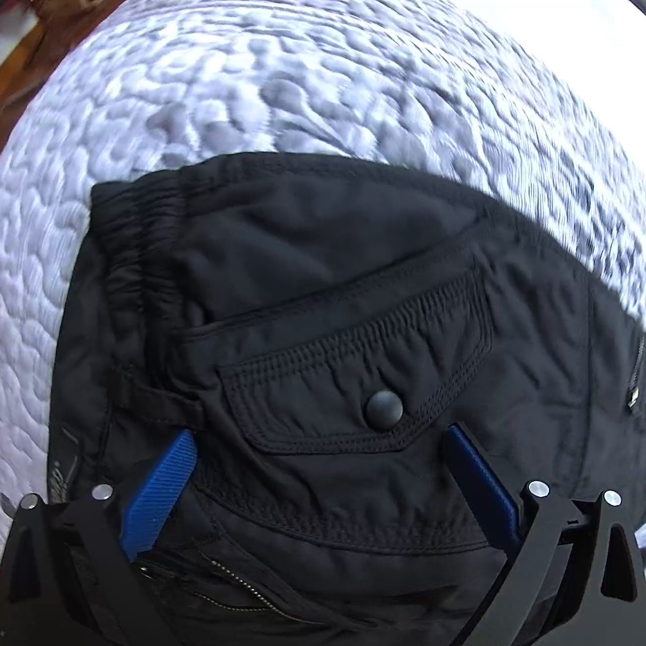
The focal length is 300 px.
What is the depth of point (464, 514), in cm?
10.9
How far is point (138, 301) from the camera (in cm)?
12.1
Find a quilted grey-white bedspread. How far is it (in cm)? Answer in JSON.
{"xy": [271, 89], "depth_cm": 13.9}
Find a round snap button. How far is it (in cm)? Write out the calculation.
Position in the image: (384, 409)
Endpoints: (384, 389), (384, 431)
Size in pixels = 431 − 389 = 42 px
Real size ≈ 1.7 cm
Distance from the camera = focal length × real size / size in pixels = 300 × 1.7 / 42 = 12.1 cm
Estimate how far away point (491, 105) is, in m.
0.15
